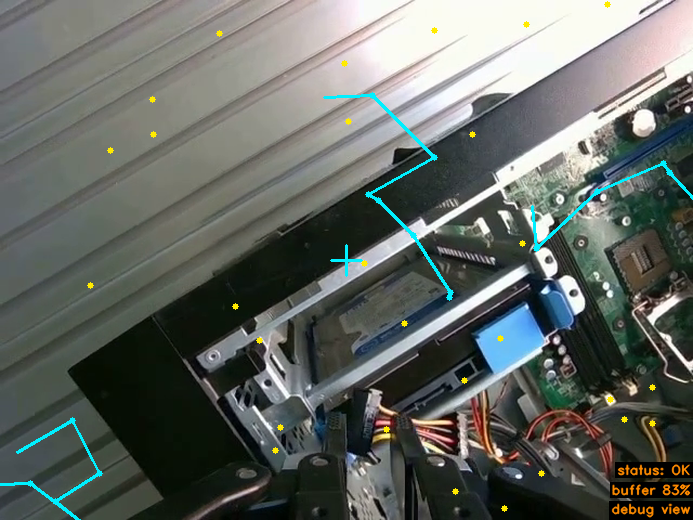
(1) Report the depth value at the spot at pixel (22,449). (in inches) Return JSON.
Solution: {"answer_in": 12.4}
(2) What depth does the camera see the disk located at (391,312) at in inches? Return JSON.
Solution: {"answer_in": 9.4}
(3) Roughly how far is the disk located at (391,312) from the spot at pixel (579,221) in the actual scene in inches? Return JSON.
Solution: {"answer_in": 7.2}
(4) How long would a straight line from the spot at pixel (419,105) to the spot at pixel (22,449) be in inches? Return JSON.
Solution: {"answer_in": 15.4}
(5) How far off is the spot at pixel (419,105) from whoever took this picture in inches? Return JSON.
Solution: {"answer_in": 12.5}
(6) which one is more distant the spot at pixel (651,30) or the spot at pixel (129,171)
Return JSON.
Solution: {"answer": "spot at pixel (129,171)"}
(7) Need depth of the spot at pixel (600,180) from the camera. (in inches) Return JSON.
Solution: {"answer_in": 12.3}
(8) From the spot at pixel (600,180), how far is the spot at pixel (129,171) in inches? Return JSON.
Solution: {"answer_in": 13.4}
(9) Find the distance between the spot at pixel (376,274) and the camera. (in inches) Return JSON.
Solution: {"answer_in": 12.6}
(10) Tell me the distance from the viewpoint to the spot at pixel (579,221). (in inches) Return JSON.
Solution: {"answer_in": 12.6}
